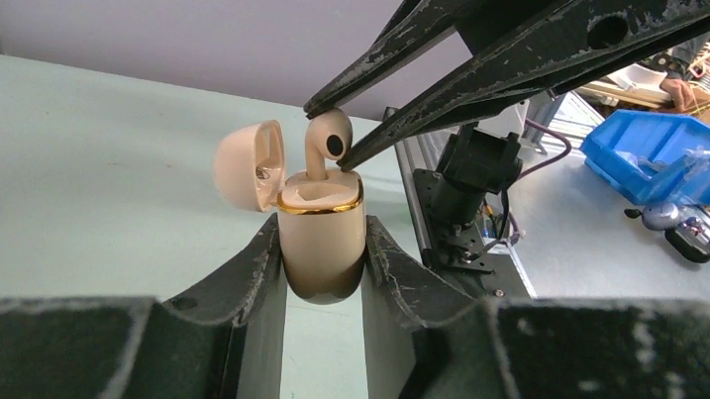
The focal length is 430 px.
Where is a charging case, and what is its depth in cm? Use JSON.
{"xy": [319, 206], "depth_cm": 10.1}
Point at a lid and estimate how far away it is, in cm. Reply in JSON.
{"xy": [250, 161], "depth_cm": 10.3}
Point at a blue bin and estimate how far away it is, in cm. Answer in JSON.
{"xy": [669, 174], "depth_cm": 67.9}
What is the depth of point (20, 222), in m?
0.435
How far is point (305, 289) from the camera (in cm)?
10.7
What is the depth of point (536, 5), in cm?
12.6
